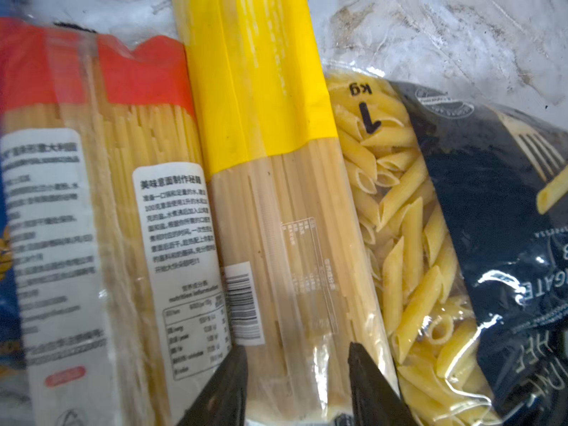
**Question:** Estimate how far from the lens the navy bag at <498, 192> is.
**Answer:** roughly 12.7 cm

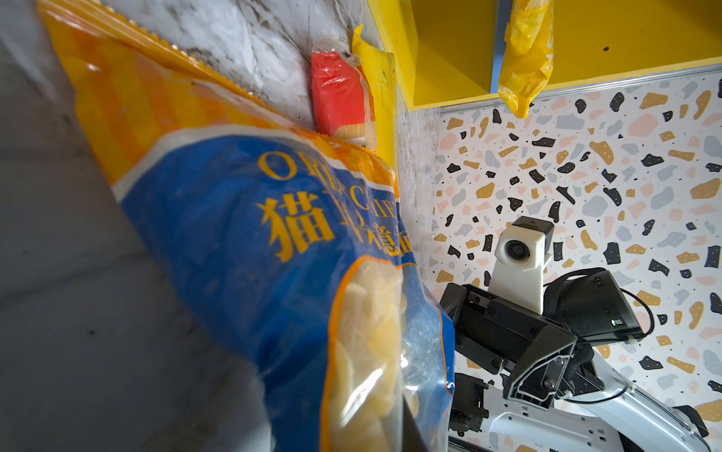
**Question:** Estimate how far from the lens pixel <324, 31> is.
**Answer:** roughly 20.4 cm

